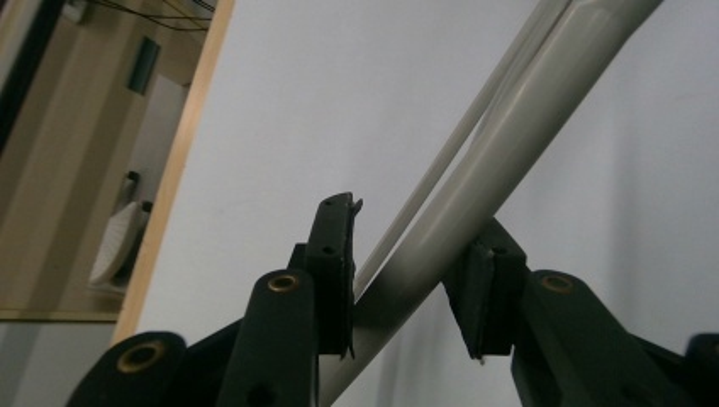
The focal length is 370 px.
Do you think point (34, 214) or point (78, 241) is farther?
point (78, 241)

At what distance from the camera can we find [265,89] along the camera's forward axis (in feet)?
1.178

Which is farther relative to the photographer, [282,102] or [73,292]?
[73,292]

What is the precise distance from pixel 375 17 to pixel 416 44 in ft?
0.186

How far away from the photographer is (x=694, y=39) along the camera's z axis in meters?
0.163

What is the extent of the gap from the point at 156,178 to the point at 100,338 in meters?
0.837

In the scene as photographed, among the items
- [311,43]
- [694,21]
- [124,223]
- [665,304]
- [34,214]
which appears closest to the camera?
[665,304]

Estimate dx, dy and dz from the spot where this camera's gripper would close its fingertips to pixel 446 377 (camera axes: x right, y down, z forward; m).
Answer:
(0.034, 0.081, 0.072)

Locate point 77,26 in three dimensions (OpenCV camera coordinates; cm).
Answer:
(-92.9, -58.0, 119.7)

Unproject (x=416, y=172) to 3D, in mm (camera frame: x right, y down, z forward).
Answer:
(35, -19, 231)

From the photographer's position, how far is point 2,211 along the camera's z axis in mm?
1039

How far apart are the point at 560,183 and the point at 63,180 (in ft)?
4.695

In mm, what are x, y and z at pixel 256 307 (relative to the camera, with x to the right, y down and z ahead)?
(-18, 19, 66)

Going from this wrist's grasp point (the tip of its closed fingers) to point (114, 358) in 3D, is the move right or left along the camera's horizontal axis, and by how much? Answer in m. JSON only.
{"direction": "left", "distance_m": 0.048}

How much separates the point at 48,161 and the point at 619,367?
147.7 cm

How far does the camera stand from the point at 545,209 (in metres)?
0.181

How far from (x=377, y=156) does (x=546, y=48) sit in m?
0.186

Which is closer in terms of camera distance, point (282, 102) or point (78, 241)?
point (282, 102)

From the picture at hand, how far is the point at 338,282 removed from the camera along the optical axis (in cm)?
7.8

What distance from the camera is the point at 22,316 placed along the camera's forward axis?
1069mm

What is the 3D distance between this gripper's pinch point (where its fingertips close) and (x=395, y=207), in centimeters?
11.9

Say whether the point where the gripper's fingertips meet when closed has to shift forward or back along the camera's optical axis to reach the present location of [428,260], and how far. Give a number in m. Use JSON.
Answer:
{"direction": "back", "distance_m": 0.029}

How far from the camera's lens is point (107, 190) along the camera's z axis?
1.266 metres

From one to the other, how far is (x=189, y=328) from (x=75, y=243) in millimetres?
1150

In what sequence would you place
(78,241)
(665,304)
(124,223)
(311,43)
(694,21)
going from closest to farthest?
(665,304)
(694,21)
(311,43)
(78,241)
(124,223)

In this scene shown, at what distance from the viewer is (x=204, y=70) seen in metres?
0.496

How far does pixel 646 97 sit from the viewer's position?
16.8 centimetres
